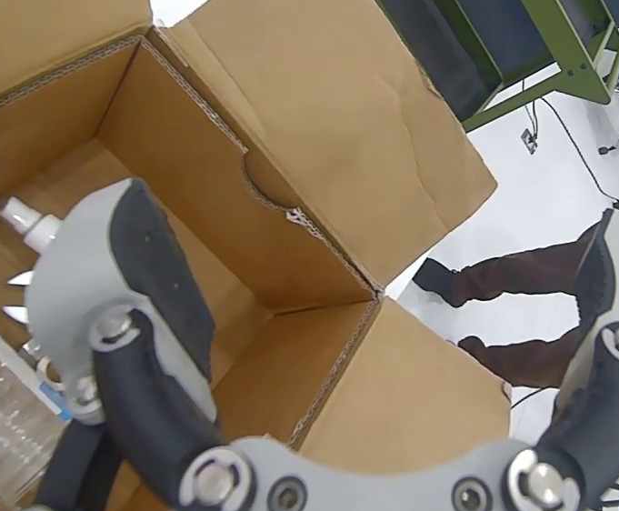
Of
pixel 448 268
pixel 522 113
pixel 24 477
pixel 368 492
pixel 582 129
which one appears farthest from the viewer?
pixel 582 129

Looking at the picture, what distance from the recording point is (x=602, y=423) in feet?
0.214

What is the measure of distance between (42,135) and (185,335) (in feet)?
0.711

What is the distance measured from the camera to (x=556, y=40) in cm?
69.6

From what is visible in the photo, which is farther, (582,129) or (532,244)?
(582,129)

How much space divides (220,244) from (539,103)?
2511 mm

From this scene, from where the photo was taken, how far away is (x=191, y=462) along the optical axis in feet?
0.233

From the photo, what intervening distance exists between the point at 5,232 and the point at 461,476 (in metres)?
0.318

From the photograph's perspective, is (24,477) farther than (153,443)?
Yes

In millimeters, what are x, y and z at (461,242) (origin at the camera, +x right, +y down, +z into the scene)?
(578, -45, 1609)

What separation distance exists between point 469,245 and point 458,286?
299 millimetres

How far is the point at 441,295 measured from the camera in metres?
1.469

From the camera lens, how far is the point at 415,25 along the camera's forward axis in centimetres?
102.0

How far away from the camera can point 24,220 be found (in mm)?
290

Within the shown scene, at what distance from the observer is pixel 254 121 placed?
249mm

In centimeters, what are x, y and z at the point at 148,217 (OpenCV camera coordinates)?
(-3.8, -0.9, 11.0)

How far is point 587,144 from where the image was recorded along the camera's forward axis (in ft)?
8.208

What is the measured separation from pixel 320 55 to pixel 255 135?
65mm

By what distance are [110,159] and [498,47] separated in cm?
116.5

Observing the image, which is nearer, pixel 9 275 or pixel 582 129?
pixel 9 275

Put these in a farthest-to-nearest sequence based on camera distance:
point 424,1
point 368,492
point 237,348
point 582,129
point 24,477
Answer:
point 582,129
point 424,1
point 237,348
point 24,477
point 368,492

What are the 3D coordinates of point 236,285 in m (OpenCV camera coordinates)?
(-0.059, 0.024, 0.381)

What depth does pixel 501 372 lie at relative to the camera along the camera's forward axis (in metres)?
1.188
